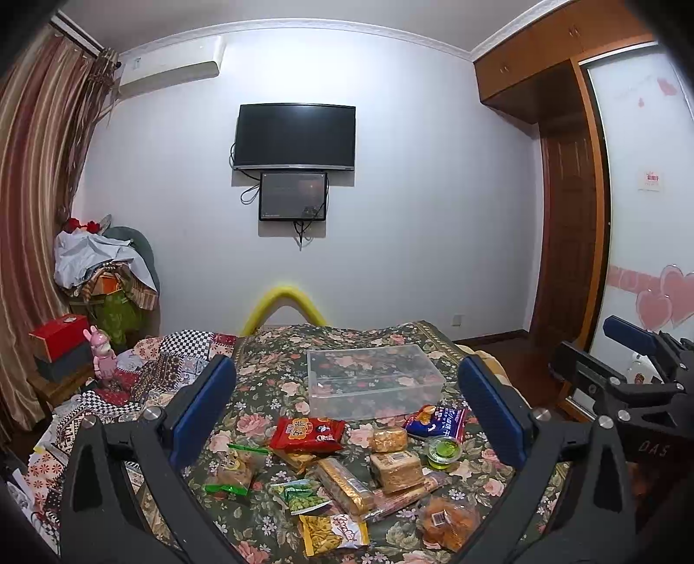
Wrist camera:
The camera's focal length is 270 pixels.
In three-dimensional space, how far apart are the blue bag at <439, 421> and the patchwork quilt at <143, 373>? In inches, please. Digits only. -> 38.0
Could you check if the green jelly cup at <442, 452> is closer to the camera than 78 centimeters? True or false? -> True
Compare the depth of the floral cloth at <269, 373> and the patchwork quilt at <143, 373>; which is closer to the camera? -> floral cloth
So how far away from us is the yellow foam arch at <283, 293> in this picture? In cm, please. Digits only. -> 159.9
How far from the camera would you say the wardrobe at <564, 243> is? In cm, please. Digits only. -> 162.7
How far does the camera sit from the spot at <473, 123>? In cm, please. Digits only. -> 163.3
